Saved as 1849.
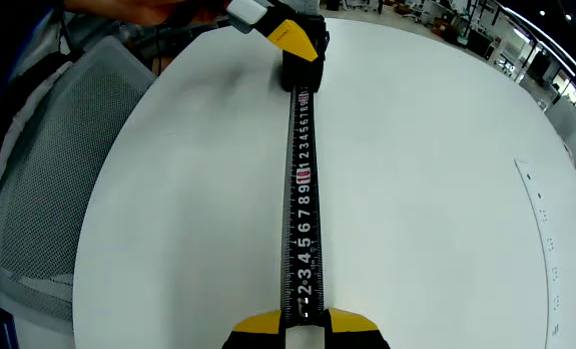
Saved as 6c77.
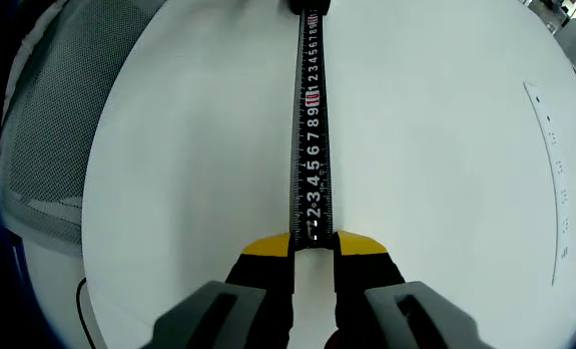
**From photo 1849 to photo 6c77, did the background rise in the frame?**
Yes.

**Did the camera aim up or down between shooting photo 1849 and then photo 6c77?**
Down.

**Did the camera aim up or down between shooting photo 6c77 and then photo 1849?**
Up.

